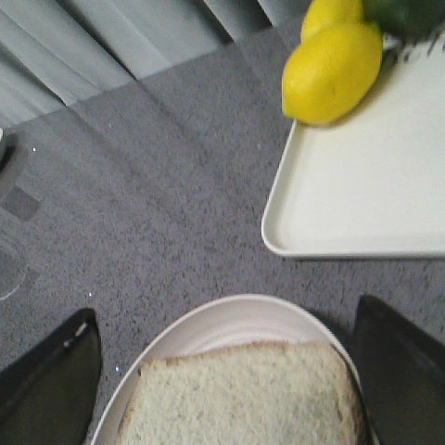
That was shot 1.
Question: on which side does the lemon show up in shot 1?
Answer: right

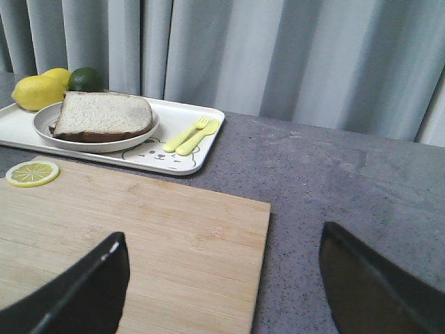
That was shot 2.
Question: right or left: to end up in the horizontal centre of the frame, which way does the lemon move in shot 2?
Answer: right

